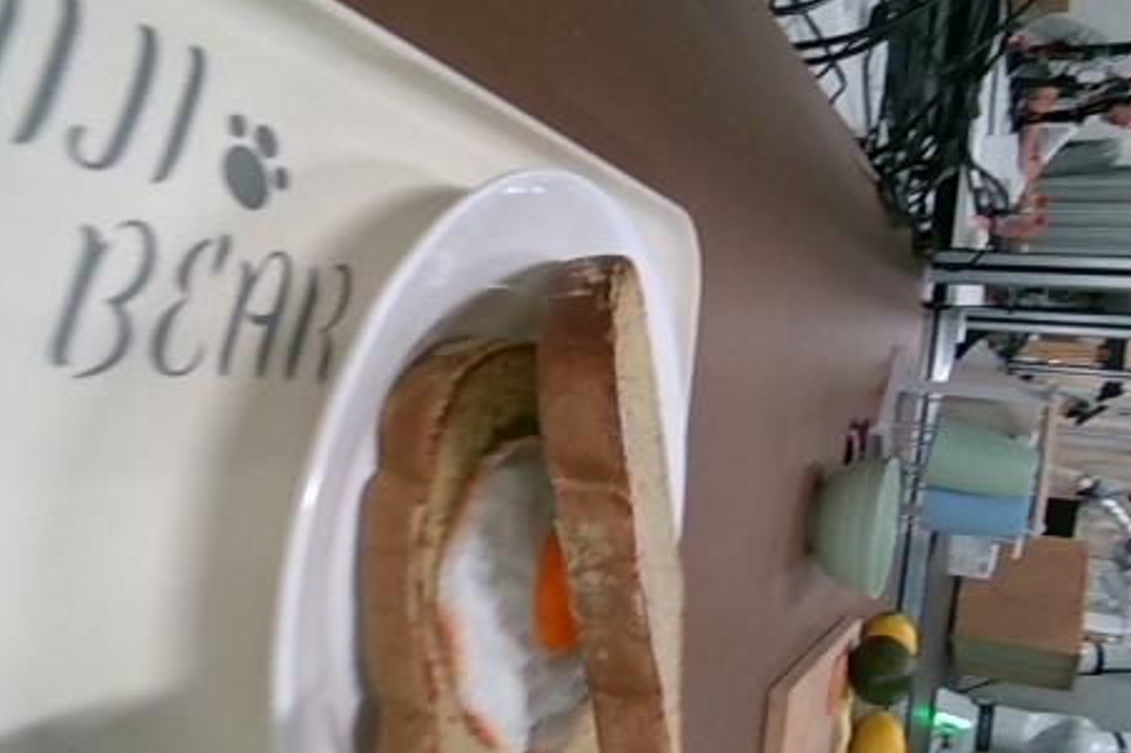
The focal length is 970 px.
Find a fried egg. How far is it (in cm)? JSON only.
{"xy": [504, 604], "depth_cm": 24.5}
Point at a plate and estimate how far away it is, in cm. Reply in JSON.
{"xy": [476, 271], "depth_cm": 25.1}
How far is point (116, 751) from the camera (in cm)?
19.6
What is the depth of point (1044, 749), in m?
2.486
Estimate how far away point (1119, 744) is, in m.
2.425
